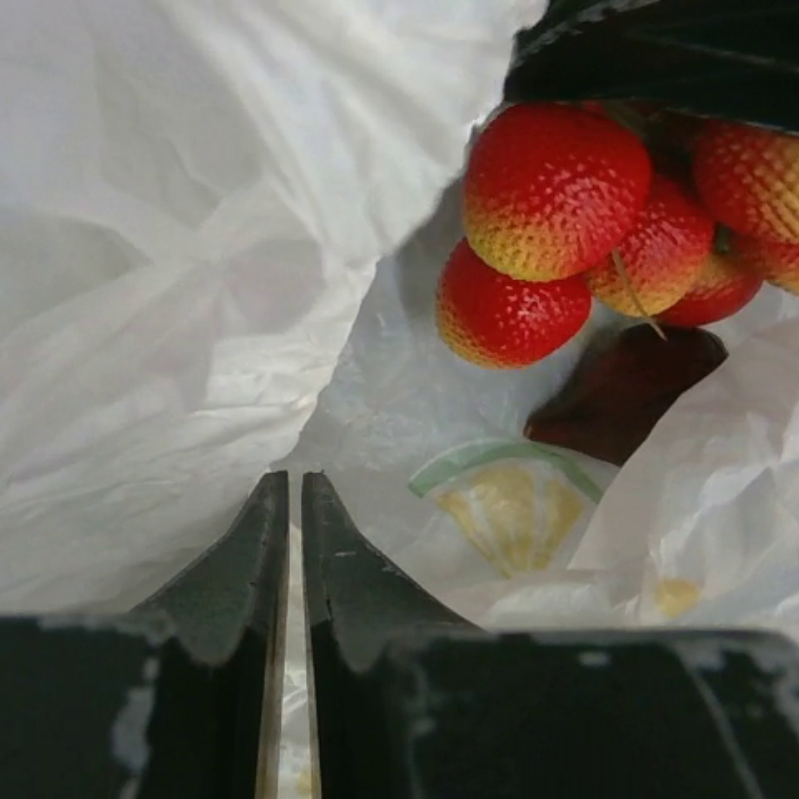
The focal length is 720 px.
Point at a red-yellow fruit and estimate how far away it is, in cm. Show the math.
Position in the image: (560, 165)
Edges: (524, 278), (580, 109)
Apparent size = √((580 − 524)² + (278 − 109)²) = 178 px
Real size ≈ 3.7 cm
Depth = focal length × real size / apparent size = 720 × 3.7 / 178 = 15.0 cm
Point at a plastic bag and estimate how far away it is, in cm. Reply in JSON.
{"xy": [89, 373], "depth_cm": 18.5}
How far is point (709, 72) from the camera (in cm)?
13.5
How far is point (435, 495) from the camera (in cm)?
23.1
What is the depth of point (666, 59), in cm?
13.7
